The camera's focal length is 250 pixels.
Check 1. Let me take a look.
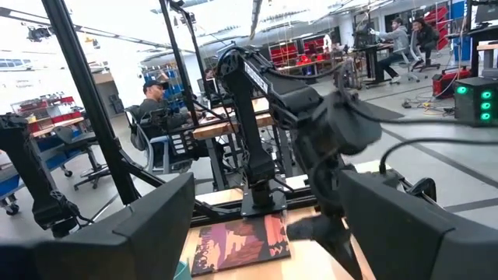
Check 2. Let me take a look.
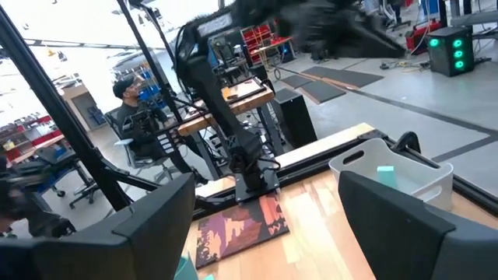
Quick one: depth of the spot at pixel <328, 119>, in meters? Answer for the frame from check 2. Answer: Roughly 3.1 meters
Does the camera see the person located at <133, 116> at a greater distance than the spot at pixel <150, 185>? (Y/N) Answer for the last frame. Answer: Y
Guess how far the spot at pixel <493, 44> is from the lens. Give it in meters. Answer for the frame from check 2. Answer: Roughly 3.2 meters
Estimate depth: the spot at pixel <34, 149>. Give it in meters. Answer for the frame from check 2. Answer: Roughly 3.5 meters
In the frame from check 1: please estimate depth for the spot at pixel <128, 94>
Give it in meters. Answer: Roughly 4.7 meters
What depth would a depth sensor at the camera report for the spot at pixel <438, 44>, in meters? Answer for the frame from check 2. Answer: Roughly 3.0 meters
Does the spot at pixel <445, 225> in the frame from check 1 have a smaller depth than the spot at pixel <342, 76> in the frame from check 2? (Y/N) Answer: Y
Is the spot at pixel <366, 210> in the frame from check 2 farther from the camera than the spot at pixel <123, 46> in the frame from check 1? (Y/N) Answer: N
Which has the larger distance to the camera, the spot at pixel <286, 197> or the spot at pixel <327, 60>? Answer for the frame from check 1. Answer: The spot at pixel <327, 60>
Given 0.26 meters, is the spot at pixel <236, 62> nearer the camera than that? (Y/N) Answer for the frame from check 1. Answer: N
